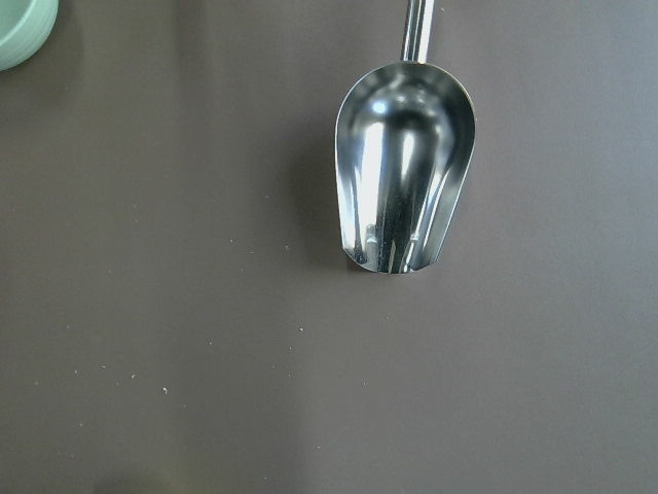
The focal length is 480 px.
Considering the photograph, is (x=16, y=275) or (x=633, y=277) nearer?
(x=633, y=277)

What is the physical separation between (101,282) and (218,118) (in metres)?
0.16

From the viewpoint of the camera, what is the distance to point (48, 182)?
0.38m

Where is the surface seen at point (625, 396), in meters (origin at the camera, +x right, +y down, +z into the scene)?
(0.210, 0.108, 0.337)

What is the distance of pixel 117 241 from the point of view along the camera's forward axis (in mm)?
371

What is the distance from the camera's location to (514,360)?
1.130ft

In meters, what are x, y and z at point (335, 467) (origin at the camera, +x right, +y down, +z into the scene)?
(0.004, 0.161, 0.345)

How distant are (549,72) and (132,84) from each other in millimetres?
328

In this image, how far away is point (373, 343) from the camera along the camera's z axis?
352mm

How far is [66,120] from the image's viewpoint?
0.38 m

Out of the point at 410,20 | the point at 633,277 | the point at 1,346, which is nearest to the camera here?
the point at 410,20

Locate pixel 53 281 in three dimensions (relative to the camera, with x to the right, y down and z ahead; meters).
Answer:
(-0.216, 0.028, 0.371)

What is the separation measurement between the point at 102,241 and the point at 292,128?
173 millimetres

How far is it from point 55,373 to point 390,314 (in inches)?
10.25

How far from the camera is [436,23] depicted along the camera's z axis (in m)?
0.37

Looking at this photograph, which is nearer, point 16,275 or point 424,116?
point 424,116

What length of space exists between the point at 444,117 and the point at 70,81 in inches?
11.79

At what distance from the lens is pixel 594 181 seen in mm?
353

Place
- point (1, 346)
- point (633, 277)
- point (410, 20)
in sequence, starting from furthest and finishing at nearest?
point (1, 346) → point (633, 277) → point (410, 20)

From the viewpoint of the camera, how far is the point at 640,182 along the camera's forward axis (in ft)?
1.15

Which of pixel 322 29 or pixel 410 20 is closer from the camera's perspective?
pixel 410 20

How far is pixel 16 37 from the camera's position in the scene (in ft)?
1.11

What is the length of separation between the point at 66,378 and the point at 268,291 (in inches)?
6.66
